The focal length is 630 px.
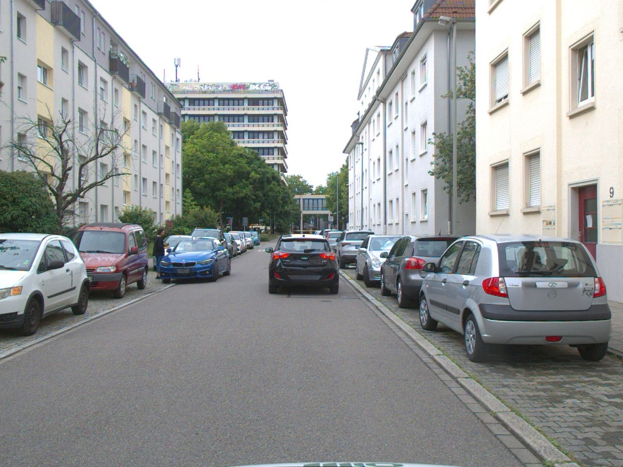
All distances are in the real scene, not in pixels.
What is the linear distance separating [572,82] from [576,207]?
8.97 ft

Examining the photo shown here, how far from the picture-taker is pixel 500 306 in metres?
7.14

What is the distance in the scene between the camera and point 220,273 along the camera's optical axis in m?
21.4

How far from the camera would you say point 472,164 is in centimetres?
2536

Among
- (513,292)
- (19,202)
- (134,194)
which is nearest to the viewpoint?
(513,292)

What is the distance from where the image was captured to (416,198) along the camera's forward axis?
3230cm

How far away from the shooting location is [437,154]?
25991 millimetres

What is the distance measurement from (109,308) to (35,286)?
150 inches

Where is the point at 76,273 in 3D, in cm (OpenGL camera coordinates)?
(-439, -71, -1179)

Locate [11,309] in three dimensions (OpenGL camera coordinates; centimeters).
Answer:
(-442, -107, -934)

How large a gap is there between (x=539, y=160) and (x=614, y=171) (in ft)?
13.8

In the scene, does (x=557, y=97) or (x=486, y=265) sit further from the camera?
(x=557, y=97)

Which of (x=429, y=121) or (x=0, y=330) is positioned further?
(x=429, y=121)

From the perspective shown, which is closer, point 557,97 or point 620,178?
point 620,178

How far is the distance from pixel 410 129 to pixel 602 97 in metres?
21.2

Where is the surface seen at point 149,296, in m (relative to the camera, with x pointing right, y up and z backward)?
(-4.16, -1.54, -16.22)

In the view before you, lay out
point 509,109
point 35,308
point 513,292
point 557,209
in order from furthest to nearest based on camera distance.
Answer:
point 509,109
point 557,209
point 35,308
point 513,292

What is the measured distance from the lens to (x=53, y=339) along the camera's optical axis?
31.4ft

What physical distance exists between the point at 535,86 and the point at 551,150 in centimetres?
196

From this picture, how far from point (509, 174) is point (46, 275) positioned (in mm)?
13055

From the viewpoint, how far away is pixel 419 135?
31.3 m

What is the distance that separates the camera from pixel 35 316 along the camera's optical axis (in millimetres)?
10038

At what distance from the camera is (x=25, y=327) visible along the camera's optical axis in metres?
9.62
